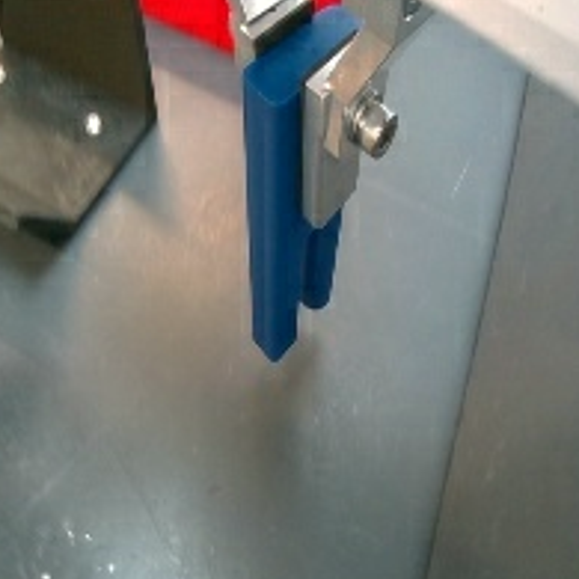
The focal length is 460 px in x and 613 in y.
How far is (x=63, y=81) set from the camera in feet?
0.94

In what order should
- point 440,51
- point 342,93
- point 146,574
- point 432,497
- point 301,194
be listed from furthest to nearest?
1. point 440,51
2. point 432,497
3. point 146,574
4. point 301,194
5. point 342,93

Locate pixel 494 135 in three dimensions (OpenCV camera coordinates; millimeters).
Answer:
(134, -76, 302)

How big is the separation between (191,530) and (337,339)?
9.3 centimetres

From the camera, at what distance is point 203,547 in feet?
0.61

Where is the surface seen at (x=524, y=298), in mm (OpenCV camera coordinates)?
(110, 3, 218)

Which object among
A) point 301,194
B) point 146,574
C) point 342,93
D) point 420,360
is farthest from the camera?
point 420,360

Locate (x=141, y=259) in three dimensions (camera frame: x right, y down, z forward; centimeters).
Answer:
(-7.8, -1.2, 24.2)

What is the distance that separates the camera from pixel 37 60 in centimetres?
29.2

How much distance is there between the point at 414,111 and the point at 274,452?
0.20 meters

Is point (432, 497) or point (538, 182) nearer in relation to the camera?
point (432, 497)

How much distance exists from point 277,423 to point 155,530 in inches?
2.37

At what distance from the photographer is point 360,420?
214 millimetres

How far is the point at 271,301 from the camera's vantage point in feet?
0.57

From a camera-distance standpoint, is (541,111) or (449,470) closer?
(449,470)

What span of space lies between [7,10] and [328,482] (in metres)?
0.28

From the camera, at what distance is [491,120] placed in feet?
1.01

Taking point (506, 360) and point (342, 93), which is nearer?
point (342, 93)

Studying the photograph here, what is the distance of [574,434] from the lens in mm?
170

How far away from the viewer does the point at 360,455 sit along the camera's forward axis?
0.21 meters

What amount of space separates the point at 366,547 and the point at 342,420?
4.1 centimetres

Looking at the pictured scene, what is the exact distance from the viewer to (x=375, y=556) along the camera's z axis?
0.623ft

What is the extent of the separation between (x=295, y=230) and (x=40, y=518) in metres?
0.14
